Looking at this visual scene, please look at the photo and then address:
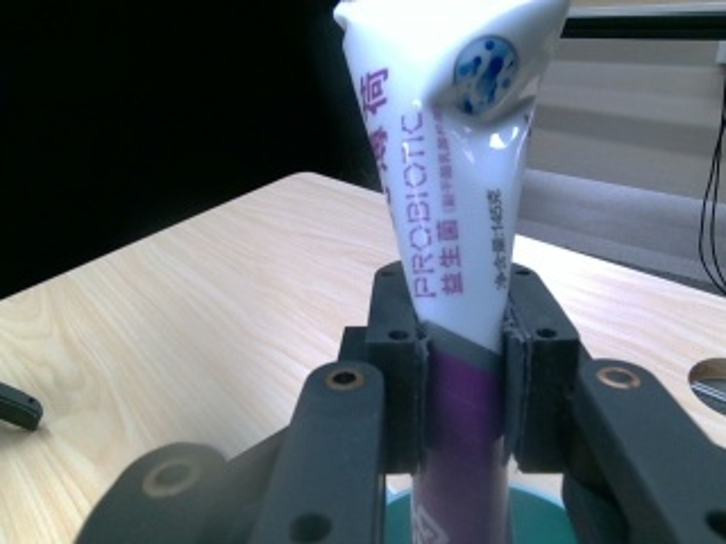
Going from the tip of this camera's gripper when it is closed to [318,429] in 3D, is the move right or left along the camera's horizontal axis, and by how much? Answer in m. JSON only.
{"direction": "left", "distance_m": 0.024}

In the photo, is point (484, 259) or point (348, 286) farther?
point (348, 286)

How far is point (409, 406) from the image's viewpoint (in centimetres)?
7.8

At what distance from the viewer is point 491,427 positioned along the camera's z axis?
0.084 meters

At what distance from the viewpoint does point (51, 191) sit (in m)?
0.847

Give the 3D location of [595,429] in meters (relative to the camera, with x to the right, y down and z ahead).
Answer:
(0.030, 0.021, 0.061)

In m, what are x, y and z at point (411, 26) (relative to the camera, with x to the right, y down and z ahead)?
(0.007, -0.036, 0.072)

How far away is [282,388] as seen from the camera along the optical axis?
336 millimetres

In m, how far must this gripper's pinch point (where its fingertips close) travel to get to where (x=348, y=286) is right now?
0.317

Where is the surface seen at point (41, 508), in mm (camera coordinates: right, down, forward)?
(-178, 133, 292)

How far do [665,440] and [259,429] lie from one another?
28.4cm

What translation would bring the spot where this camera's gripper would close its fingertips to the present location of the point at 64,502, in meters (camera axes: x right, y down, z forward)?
(-0.186, 0.123, 0.181)

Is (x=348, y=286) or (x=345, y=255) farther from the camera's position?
(x=345, y=255)

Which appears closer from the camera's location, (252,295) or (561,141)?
(252,295)

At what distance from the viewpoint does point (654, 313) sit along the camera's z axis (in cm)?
32.7

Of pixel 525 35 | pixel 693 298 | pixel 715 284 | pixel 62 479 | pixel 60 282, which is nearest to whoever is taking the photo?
pixel 525 35

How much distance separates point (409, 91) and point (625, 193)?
1646mm

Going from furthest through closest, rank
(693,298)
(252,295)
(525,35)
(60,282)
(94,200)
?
1. (94,200)
2. (60,282)
3. (252,295)
4. (693,298)
5. (525,35)

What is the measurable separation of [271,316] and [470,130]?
0.352 m

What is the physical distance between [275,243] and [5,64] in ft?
1.877

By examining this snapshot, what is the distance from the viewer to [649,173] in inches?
52.12

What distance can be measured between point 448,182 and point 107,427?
337 mm

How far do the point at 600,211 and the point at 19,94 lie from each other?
1.542 meters

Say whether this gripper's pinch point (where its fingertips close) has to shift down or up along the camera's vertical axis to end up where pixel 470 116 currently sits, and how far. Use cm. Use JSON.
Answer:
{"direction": "up", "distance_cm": 3.0}

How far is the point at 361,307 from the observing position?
1.309ft

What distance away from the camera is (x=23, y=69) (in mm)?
783

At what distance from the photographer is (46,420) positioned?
0.355m
